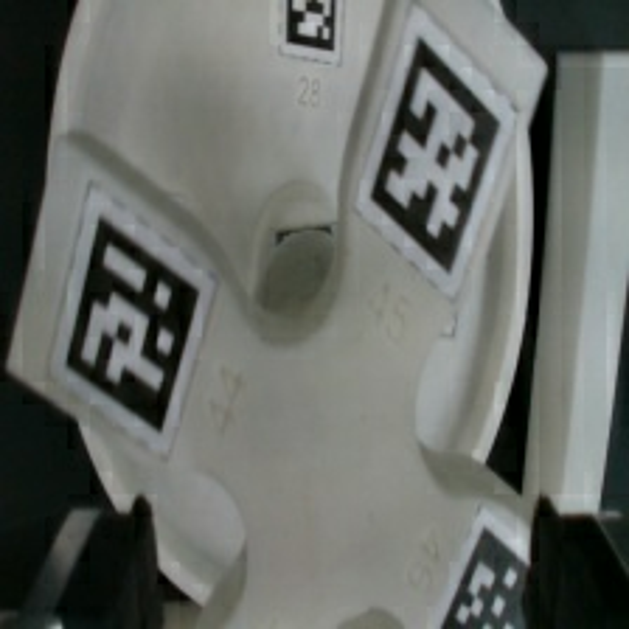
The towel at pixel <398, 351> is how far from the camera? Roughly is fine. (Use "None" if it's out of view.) None
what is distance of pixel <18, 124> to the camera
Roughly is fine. 7 inches.
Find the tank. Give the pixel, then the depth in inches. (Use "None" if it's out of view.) None
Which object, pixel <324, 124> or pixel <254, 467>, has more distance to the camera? Pixel <324, 124>.
